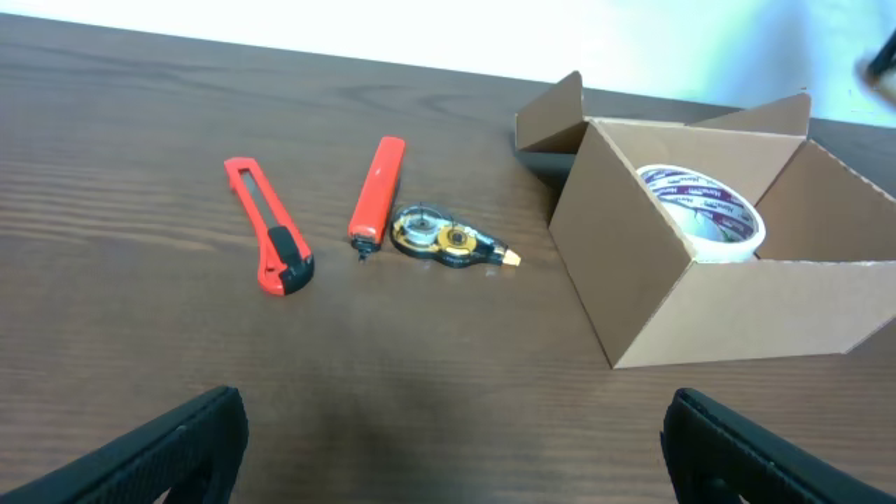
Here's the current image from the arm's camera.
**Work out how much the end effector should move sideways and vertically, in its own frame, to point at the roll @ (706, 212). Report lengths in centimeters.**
right: 17.6 / down: 4.0

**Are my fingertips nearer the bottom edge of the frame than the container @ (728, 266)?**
yes

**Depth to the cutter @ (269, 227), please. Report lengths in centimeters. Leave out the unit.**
30.8

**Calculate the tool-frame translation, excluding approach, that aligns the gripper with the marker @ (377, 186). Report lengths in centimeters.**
left: 5.2 / down: 2.7

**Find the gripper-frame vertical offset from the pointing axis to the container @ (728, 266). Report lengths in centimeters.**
down: 3.2

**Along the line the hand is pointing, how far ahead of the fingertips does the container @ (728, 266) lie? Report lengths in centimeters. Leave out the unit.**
12.7

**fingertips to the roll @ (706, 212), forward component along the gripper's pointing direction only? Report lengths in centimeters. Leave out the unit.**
22.4

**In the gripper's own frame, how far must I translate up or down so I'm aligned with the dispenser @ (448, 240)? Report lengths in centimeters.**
down: 6.3

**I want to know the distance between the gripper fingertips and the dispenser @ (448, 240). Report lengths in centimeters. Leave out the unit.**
23.5

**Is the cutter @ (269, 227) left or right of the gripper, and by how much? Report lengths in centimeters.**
left: 12.4

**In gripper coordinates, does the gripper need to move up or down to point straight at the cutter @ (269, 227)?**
down

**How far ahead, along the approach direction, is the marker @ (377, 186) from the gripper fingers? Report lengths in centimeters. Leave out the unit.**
23.6

